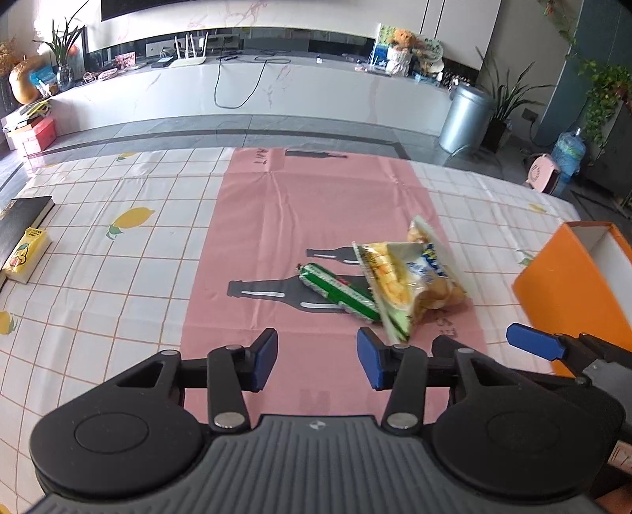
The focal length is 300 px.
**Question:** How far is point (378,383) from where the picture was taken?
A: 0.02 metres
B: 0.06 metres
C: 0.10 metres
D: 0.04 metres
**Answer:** C

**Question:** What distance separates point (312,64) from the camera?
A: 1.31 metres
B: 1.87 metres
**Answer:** A

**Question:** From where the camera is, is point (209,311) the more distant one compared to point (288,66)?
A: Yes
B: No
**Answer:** B

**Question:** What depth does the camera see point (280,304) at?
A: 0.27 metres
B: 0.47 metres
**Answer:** A

